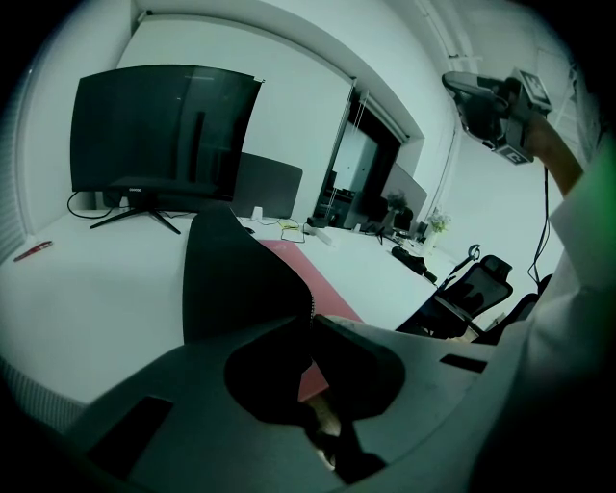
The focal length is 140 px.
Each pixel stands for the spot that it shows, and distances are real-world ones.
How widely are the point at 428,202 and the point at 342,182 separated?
1.52 metres

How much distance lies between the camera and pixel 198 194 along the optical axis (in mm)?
361

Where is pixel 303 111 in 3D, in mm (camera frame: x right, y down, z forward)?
(-20, -741, 630)

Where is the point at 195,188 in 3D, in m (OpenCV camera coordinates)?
(-0.325, -0.169, 0.348)

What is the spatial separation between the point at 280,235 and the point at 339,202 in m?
0.85

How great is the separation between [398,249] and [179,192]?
966 mm

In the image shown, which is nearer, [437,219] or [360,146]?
[437,219]

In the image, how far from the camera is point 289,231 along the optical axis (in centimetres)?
60.2

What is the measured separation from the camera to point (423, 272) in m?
0.59

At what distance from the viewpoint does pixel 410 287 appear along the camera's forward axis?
0.46 metres

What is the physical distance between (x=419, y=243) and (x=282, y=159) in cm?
186.4

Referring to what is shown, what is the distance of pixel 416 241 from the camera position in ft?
5.32

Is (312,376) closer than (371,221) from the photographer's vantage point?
Yes

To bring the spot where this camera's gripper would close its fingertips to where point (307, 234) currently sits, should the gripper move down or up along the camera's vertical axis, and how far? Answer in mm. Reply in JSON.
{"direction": "up", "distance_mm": 103}

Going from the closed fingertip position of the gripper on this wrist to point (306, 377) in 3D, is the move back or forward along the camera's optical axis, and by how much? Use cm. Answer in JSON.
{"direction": "forward", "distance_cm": 4.6}

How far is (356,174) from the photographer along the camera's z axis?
3.985ft

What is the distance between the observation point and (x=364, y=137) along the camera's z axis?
104.4cm

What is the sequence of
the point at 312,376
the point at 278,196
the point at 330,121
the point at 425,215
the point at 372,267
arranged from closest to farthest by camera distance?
the point at 312,376 → the point at 372,267 → the point at 278,196 → the point at 330,121 → the point at 425,215

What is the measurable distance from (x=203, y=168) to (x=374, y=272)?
2.095ft

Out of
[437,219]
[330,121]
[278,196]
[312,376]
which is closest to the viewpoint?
[312,376]

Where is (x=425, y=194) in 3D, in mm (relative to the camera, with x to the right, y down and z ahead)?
(977, -420, 970)

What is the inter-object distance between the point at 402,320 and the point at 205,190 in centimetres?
64.6

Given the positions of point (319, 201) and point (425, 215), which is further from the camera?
point (425, 215)

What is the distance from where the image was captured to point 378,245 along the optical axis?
844 mm

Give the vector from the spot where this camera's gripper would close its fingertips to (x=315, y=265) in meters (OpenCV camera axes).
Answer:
(0.015, 0.003, 0.308)

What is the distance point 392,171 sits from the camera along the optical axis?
0.69 meters

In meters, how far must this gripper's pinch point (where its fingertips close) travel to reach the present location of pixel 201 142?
0.48
